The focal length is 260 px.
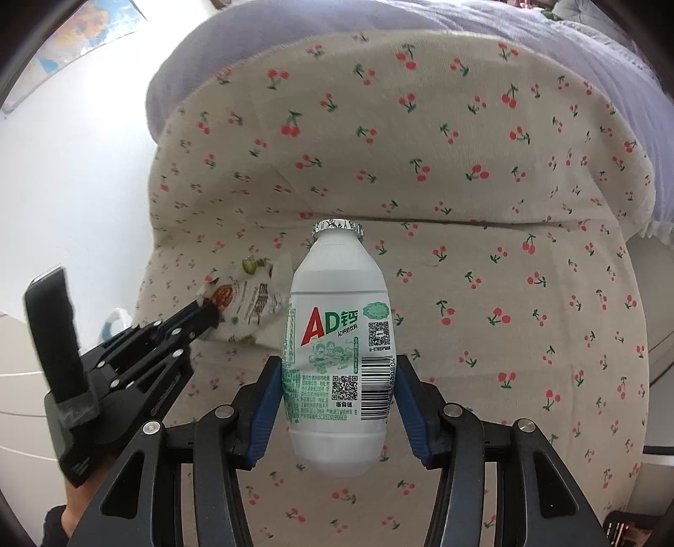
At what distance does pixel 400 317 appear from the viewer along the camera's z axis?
18.3cm

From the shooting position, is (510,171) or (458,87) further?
(510,171)

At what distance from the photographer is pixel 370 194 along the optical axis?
18.0cm

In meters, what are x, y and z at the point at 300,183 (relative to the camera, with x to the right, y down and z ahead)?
(-0.028, -0.084, 0.178)

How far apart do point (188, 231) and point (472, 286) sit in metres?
0.329

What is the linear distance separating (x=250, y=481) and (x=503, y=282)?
257 mm

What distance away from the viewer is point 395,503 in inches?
5.28

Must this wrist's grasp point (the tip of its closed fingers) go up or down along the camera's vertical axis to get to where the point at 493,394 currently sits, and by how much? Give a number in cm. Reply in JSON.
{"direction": "down", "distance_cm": 3.0}

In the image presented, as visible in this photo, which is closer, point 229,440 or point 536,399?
point 229,440

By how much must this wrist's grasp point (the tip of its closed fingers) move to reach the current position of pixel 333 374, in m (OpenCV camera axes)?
(-0.003, -0.006, -0.033)

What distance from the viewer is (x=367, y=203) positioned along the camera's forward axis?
0.617 feet

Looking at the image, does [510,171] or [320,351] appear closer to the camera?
[320,351]

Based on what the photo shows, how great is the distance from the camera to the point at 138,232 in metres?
0.675

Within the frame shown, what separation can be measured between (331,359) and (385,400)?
27mm

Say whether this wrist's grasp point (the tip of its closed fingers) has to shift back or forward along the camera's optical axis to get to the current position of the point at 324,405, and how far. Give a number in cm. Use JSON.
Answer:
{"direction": "back", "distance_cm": 3.5}

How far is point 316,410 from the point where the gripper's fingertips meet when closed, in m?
0.038

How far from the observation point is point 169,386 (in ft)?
0.383

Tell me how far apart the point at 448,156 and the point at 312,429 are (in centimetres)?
17.3

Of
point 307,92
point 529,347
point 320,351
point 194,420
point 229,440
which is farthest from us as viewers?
point 194,420

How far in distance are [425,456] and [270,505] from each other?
0.571 feet

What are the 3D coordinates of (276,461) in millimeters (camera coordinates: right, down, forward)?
(-48, 129, 168)

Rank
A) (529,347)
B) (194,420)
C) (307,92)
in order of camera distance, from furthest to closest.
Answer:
(194,420)
(529,347)
(307,92)

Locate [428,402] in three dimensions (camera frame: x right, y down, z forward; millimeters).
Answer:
(30, 36, 79)

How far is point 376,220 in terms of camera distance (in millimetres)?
209

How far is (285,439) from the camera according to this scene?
0.568 feet

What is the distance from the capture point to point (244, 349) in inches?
8.30

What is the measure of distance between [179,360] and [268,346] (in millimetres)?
85
